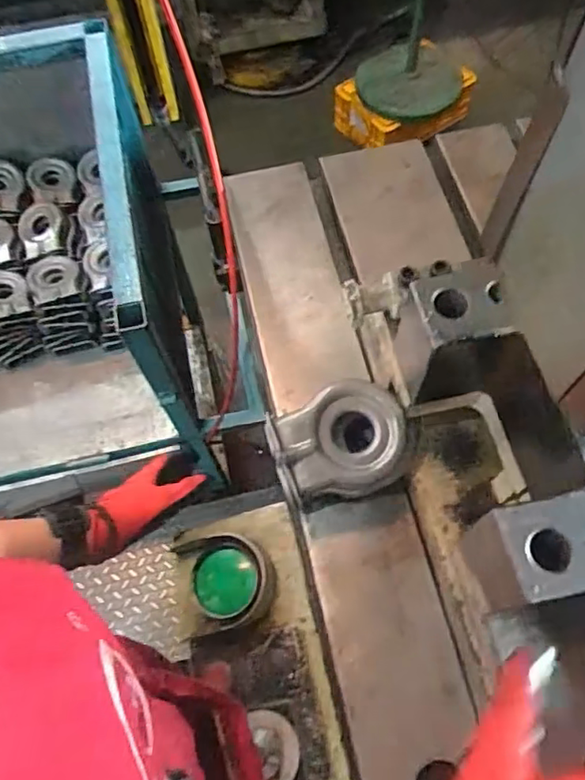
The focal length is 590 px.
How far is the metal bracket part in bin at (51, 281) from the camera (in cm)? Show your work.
Opposite edges: (27, 285), (80, 269)
Real size ≈ 10.2 cm
Size in pixels = √((80 − 27)² + (285 − 269)²) = 55 px
Depth = focal length × real size ÷ size in pixels = 590 × 10.2 ÷ 55 = 109.4 cm
